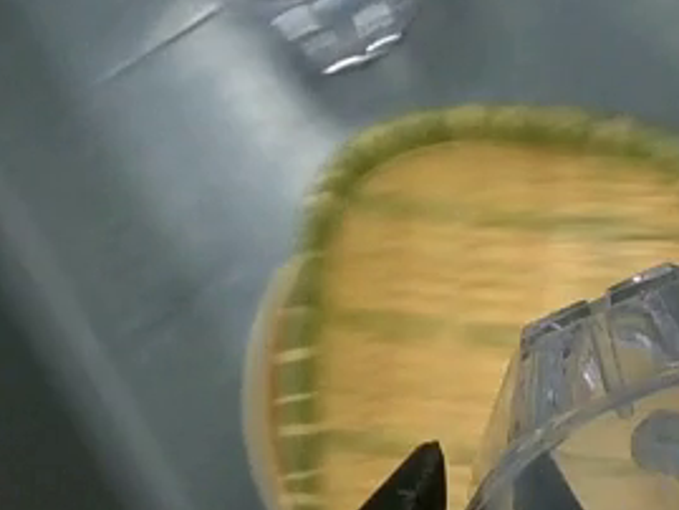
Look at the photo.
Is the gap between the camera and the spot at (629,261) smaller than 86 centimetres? Yep
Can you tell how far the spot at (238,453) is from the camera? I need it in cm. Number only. 42.3
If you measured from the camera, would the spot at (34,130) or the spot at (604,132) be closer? spot at (604,132)
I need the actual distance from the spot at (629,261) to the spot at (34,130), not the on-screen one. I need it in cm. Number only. 26.5
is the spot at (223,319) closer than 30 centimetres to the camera Nope
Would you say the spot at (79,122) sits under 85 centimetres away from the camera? Yep
